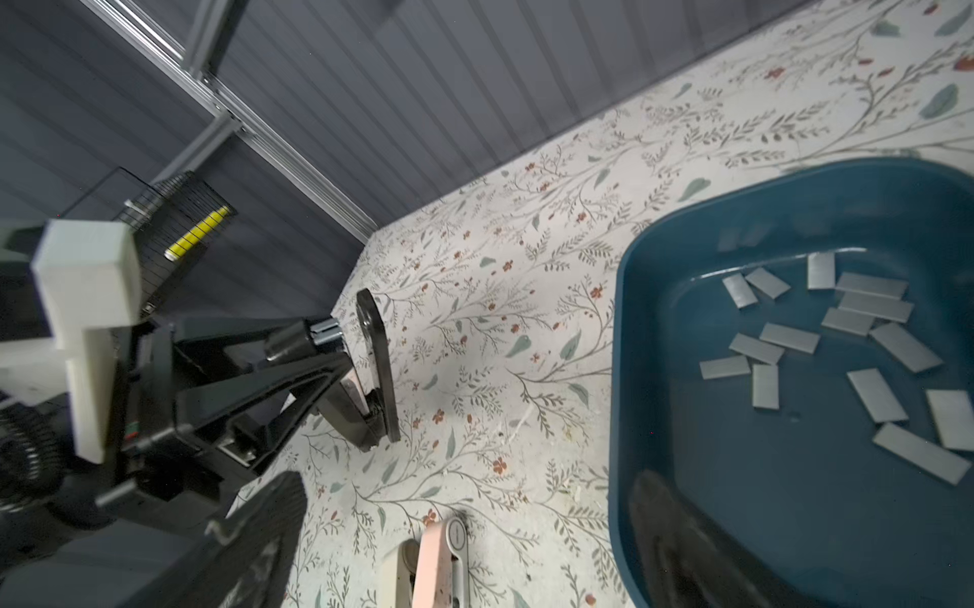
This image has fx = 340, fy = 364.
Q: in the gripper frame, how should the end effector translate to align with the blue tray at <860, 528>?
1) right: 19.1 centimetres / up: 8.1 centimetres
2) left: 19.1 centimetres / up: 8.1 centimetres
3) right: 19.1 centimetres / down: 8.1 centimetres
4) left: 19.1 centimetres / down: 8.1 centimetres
3) right: 19.1 centimetres / down: 8.1 centimetres
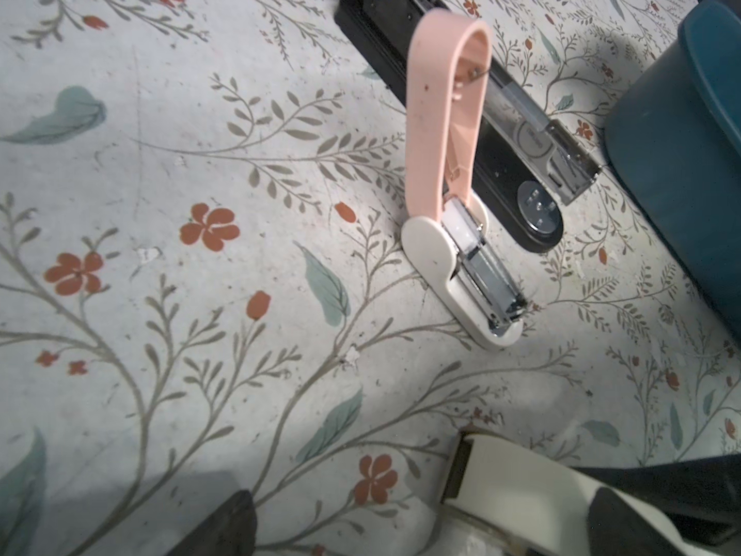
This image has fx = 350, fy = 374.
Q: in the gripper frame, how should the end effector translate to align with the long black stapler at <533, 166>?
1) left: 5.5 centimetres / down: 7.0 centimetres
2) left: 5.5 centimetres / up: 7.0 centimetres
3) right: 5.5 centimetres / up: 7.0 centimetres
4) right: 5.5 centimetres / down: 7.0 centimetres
3) right: 5.5 centimetres / up: 7.0 centimetres
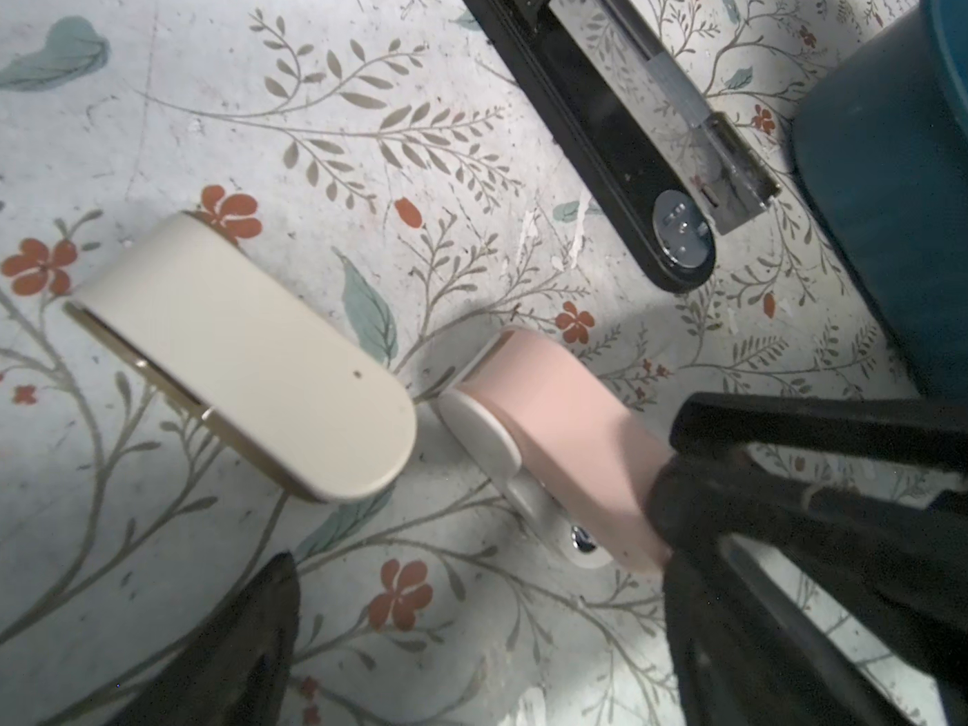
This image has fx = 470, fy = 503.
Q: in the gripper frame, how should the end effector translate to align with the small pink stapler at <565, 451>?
Right: 1.9 centimetres / up: 1.7 centimetres
